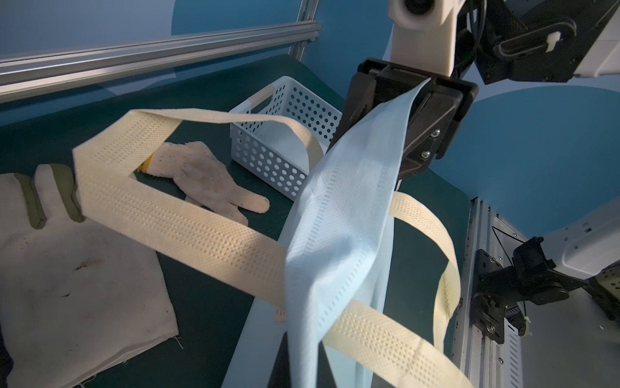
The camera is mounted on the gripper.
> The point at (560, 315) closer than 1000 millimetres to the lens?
Yes.
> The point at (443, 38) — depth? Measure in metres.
~0.153 metres.
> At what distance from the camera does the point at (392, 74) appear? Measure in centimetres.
~17.6 centimetres.
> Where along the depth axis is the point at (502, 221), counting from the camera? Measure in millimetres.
~644 millimetres.
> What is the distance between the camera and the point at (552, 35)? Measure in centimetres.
~16.6 centimetres.
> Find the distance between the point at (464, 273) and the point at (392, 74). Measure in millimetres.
~473 millimetres.
